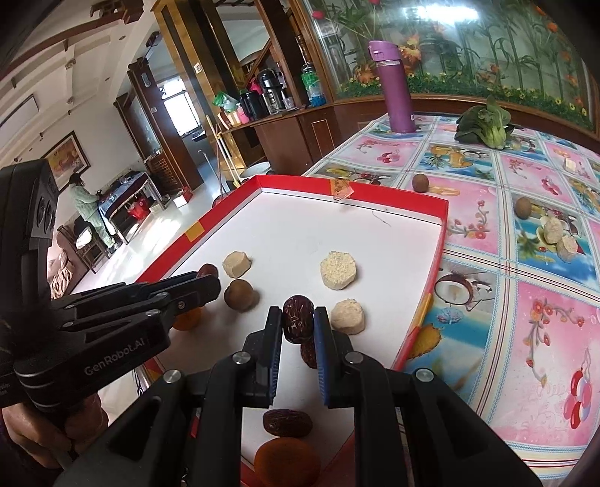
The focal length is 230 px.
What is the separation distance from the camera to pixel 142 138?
332.2 cm

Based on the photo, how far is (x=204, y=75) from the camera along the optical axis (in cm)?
141.4

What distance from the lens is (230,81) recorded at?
1.600 metres

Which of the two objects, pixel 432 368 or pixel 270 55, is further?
pixel 270 55

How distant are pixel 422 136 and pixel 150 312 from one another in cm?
51.1

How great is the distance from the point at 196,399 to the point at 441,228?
8.90 inches

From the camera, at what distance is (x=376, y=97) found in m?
1.028

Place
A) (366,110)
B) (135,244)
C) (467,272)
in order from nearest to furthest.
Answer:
(467,272) < (366,110) < (135,244)

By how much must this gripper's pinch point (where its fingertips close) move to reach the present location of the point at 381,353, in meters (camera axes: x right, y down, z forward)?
(0.053, 0.028, 0.001)

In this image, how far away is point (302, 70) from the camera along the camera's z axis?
1.102m

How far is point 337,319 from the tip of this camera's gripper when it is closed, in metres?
0.030

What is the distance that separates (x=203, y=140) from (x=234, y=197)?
4394mm

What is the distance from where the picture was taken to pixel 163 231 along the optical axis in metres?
2.504

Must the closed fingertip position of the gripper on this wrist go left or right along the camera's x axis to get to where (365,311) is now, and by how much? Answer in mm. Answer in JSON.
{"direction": "right", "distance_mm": 48}

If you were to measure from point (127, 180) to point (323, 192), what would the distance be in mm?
3934

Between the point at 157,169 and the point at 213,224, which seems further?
the point at 157,169

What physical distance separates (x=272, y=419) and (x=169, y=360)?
114mm

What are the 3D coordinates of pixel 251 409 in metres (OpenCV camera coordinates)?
(-0.030, 0.102, 0.123)

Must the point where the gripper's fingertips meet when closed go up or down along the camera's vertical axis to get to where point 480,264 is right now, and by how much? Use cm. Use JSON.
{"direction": "up", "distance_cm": 2.7}

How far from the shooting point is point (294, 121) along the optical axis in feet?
4.233

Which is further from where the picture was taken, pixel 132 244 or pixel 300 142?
pixel 132 244

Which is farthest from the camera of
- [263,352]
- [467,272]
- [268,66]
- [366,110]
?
[268,66]

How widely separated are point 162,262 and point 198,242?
0.180ft

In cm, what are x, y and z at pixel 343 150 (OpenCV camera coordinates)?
(8.5, -19.1, 39.0)

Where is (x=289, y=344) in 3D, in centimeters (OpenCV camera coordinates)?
(-0.6, 6.3, 15.1)

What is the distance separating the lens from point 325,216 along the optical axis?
0.250 m

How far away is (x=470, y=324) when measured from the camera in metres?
0.122
